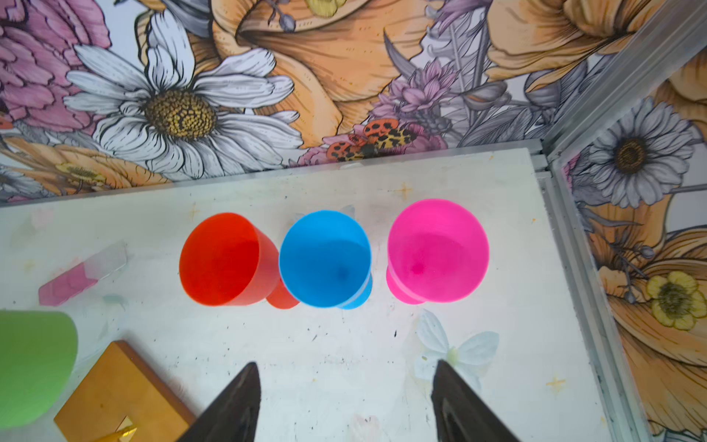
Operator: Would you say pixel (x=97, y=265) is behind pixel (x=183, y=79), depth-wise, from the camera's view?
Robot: yes
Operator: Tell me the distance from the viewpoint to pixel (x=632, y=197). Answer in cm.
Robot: 31.7 cm
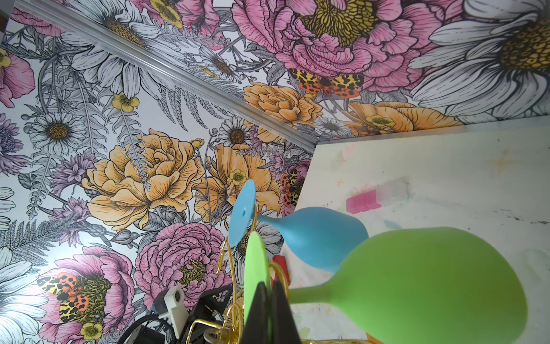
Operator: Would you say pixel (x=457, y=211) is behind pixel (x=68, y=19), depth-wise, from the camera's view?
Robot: no
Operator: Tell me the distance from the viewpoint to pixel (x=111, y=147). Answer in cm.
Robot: 59.6 cm
